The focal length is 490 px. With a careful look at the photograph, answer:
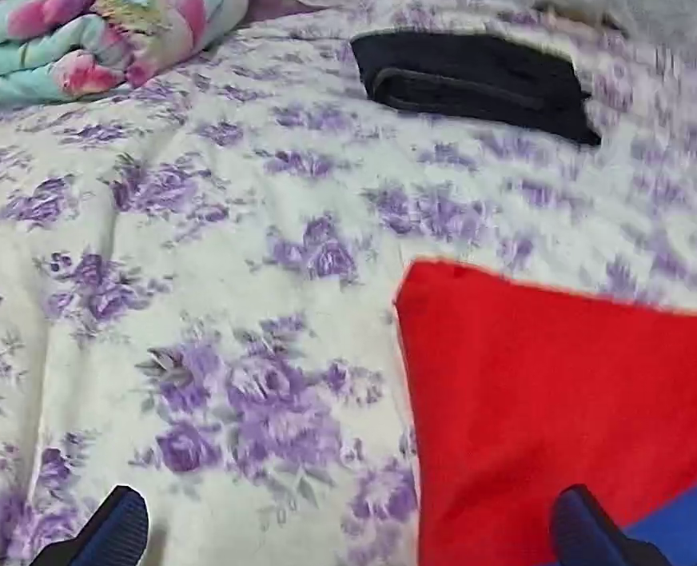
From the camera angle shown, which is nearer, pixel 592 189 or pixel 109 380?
pixel 109 380

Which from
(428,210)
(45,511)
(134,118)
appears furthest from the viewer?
(134,118)

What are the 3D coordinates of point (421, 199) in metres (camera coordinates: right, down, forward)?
(0.042, -0.049, 0.281)

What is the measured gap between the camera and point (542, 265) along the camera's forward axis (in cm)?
23.4

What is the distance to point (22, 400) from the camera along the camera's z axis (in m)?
0.13

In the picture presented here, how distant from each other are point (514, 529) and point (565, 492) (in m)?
0.01

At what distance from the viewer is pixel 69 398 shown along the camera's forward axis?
0.14m

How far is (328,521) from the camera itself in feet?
0.39

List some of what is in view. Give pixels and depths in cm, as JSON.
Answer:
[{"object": "floral bed", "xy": [129, 280], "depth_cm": 19.4}]

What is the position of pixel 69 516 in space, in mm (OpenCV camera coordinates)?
(-78, 62, 109)

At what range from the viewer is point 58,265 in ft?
0.61

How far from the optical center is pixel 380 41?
519 mm

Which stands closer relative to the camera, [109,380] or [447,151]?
[109,380]

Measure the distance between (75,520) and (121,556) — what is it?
0.112 feet

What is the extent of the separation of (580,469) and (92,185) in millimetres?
256

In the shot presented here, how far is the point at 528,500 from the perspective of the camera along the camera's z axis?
10.2 cm

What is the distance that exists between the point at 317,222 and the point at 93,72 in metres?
0.29

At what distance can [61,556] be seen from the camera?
0.07 m
